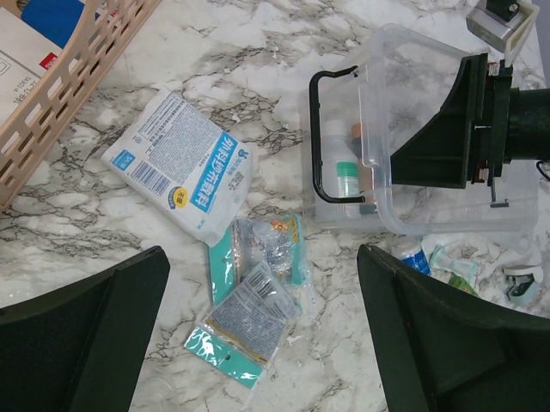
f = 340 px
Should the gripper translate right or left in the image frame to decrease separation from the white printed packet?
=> left
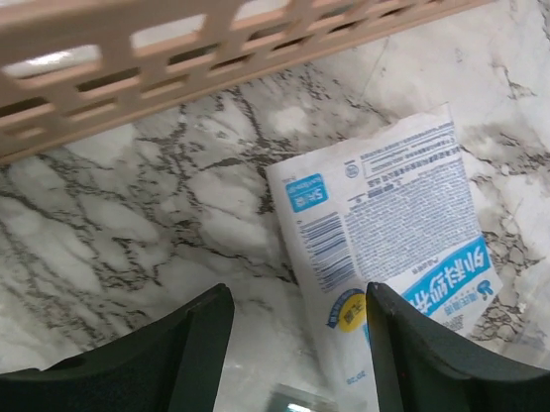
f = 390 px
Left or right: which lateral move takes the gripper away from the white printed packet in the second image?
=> left
